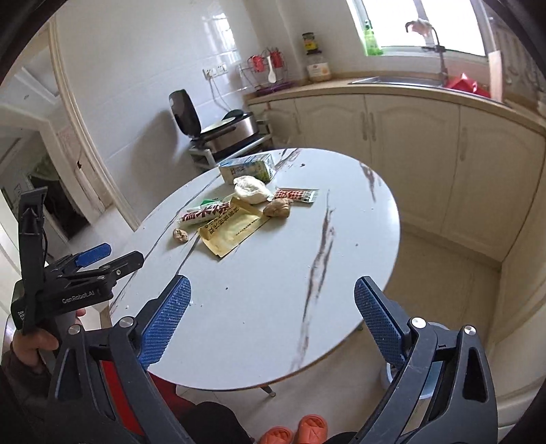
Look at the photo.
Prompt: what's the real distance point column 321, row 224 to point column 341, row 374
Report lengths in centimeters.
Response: 70.3cm

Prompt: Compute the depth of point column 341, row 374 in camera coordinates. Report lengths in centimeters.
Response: 61.7cm

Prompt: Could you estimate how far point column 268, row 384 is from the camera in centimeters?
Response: 14.8cm

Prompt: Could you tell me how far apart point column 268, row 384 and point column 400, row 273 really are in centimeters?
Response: 96.1cm

